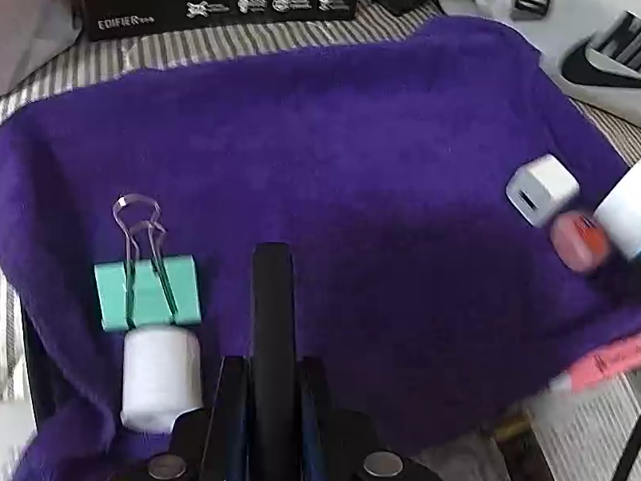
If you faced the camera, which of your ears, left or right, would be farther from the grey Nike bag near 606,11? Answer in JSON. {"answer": "right"}
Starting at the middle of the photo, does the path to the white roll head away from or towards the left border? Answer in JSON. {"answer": "towards"}
